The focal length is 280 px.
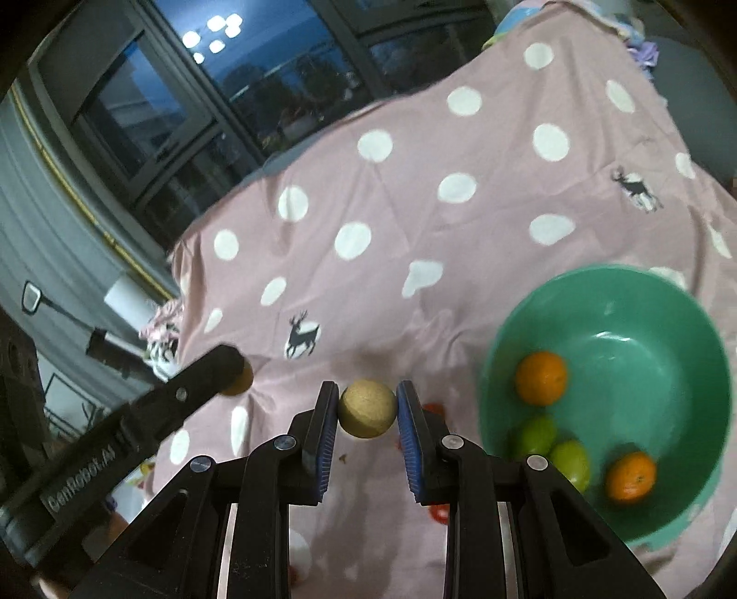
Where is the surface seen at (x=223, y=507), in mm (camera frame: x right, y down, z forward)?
(-42, 56, 61)

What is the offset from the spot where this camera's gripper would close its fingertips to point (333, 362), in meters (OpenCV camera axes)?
(-0.040, 0.017, 0.196)

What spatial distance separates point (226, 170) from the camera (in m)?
1.01

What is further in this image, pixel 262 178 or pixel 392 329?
pixel 262 178

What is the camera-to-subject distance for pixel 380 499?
22.3cm

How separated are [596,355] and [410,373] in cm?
19.3

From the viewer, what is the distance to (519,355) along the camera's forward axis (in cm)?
20.7

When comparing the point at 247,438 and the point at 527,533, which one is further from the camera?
the point at 247,438

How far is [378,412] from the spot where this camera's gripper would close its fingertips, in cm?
2.1

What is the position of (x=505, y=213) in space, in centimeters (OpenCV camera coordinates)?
(20.6, -15.3, 36.9)

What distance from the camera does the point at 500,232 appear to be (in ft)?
1.16

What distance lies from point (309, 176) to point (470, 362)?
46.5 centimetres

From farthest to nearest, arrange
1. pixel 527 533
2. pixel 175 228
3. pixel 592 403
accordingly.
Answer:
pixel 175 228 → pixel 592 403 → pixel 527 533

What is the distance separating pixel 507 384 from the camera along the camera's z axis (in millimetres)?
202

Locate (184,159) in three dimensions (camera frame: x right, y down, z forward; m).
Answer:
(-0.790, -0.674, 0.898)

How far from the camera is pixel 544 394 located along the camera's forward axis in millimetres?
184

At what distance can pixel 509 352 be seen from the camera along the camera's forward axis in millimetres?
199

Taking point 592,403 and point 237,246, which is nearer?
point 592,403

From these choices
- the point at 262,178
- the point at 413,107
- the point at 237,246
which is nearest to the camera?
the point at 413,107

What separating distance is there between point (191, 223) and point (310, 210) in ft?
3.32

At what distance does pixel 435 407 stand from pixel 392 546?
5.41 inches

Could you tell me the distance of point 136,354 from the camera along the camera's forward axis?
105.9cm

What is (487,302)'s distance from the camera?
28.5cm

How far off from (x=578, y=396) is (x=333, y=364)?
0.856 ft

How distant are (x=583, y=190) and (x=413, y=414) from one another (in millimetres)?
454

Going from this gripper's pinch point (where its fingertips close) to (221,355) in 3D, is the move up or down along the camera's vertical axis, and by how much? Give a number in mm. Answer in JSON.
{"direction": "up", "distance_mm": 18}

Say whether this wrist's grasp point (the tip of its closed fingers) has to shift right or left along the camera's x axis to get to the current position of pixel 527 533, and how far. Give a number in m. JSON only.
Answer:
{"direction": "right", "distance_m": 0.040}
